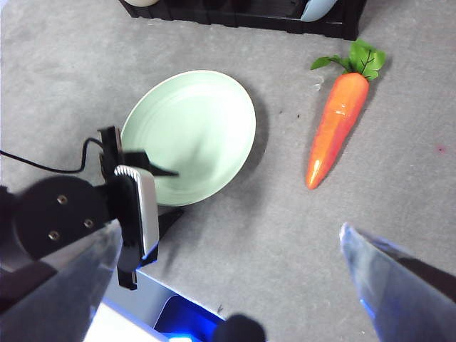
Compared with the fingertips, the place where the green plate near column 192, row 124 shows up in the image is higher.
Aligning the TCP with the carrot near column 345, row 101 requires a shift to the right.
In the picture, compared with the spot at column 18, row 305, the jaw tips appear higher.
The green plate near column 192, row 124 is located 13 in from the end effector's fingertips.
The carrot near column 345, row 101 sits 14 in from the camera.
